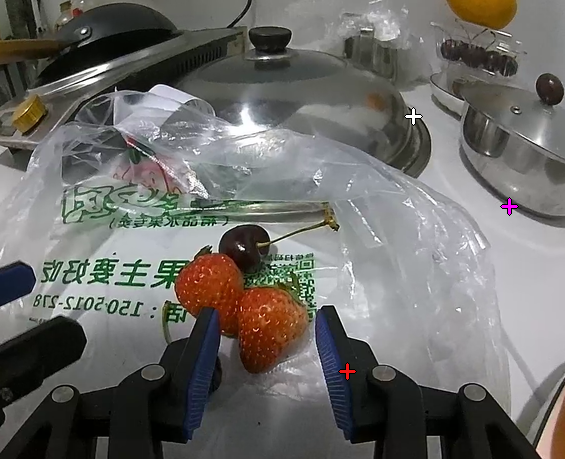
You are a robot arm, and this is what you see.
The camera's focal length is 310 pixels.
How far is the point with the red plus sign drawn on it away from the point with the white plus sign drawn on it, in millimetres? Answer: 313 mm.
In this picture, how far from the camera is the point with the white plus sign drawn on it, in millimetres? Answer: 312 mm.
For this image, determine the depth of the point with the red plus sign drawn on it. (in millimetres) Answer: 80 mm.
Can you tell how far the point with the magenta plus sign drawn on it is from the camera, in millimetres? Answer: 211 mm.
